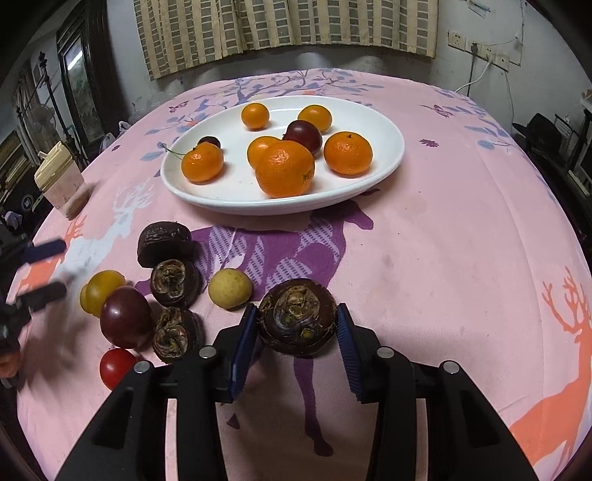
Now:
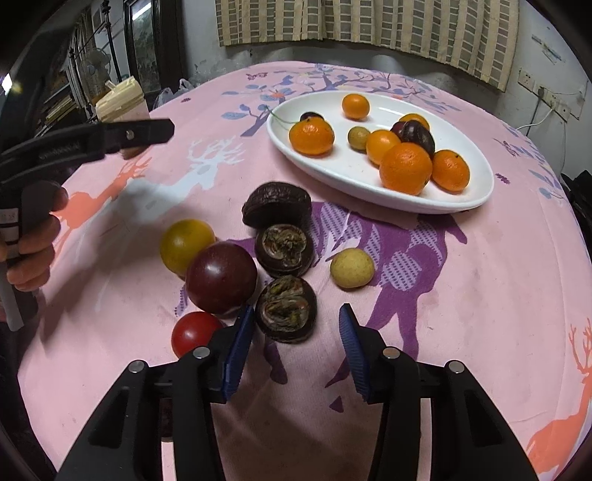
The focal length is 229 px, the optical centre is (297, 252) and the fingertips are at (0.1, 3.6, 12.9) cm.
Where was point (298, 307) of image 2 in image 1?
[178, 335]
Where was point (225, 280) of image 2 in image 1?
[122, 320]
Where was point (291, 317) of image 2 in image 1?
[173, 344]
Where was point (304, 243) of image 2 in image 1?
[183, 274]
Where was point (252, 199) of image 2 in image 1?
[139, 243]
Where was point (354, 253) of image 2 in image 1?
[222, 274]
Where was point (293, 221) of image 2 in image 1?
[176, 255]
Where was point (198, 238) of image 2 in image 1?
[107, 286]
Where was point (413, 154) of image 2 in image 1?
[283, 152]
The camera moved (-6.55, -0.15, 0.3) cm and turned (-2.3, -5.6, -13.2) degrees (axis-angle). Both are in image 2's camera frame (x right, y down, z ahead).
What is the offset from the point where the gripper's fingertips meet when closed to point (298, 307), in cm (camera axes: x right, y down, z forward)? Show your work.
Same point in image 1: (178, 335)
Lens distortion: too large to triangulate
Depth ≈ 11.5 cm
Right of the camera = (x - centre x) * depth / focal length = (298 - 297) * 11.5 / 229 = 0.1 cm
Down from the camera = (y - centre y) * depth / focal length = (307 - 252) * 11.5 / 229 = 2.8 cm
Offset = (right, down, depth) - fingertips = (0.1, 2.8, 11.5) - (0.1, 3.6, 12.9) = (0.0, -0.8, -1.4) cm
Between the fingers? maybe
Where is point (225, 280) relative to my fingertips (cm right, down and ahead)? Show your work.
Same point in image 1: (122, 320)
Lens distortion: too large to triangulate
Depth ≈ 11.0 cm
Right of the camera ≈ -3.6 cm
Down from the camera ≈ 1.4 cm
Offset = (right, down, depth) - fingertips = (-3.6, 1.4, 11.0) - (0.1, 3.6, 12.9) = (-3.7, -2.2, -1.9) cm
Between the fingers? no
